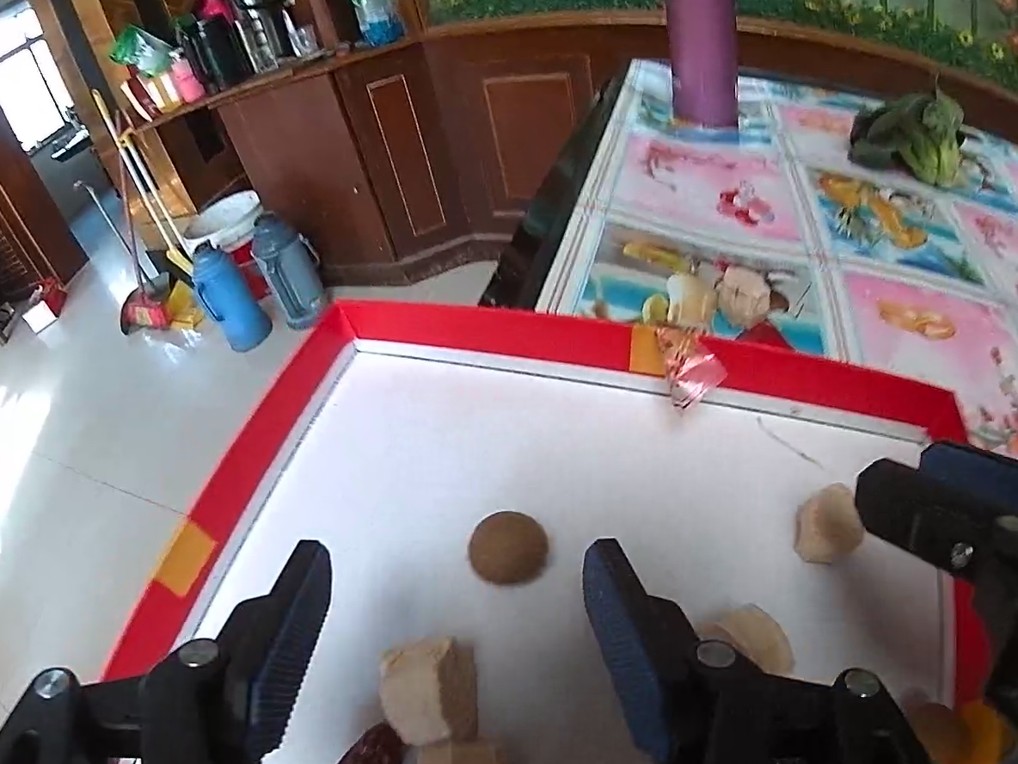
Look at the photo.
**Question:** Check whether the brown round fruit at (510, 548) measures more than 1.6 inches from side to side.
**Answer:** No

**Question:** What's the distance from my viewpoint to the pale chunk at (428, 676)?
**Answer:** Approx. 4.5 inches

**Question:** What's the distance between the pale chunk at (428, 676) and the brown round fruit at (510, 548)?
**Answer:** Approx. 2.0 inches

